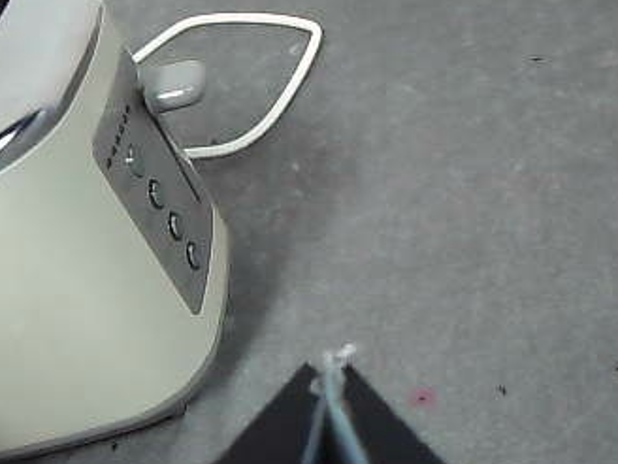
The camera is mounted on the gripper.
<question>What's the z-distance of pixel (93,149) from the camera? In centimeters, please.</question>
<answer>roughly 34.4 centimeters</answer>
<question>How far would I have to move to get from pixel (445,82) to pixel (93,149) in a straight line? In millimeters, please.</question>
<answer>roughly 285 millimeters</answer>
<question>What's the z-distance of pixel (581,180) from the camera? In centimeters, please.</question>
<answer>roughly 45.4 centimeters</answer>
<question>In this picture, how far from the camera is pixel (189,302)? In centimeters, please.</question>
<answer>roughly 40.3 centimeters</answer>
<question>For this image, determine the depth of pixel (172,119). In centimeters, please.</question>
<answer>roughly 63.1 centimeters</answer>
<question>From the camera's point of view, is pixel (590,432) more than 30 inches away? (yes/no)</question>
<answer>no</answer>
